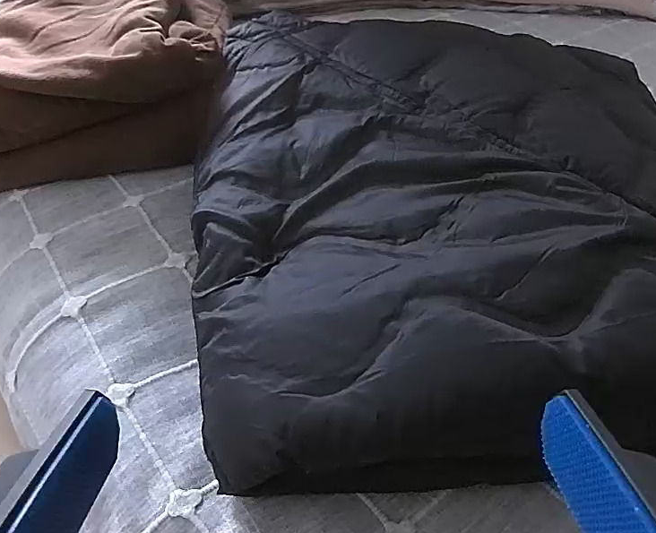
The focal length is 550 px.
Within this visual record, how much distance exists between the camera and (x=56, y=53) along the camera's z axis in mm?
308

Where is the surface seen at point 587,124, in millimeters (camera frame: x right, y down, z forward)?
(114, -61, 216)

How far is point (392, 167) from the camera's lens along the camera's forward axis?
200mm

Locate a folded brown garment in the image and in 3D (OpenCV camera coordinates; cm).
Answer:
[61, 80], at (-14.0, -9.7, 25.4)

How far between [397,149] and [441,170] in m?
0.020

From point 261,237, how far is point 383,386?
0.074 m

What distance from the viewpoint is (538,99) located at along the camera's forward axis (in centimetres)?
22.8

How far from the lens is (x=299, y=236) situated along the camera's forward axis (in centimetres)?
19.5

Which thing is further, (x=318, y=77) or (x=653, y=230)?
(x=318, y=77)

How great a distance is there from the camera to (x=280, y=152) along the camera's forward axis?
216 millimetres

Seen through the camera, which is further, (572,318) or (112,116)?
(112,116)

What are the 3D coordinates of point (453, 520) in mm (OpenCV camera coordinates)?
(61, 124, 244)

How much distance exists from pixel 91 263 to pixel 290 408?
165 mm

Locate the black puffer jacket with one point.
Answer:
(446, 243)

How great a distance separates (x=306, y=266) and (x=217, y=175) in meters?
0.065

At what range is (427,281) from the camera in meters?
0.173

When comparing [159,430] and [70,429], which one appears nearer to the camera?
[70,429]

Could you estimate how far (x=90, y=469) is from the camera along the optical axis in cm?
9.5

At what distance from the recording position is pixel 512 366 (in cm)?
15.2
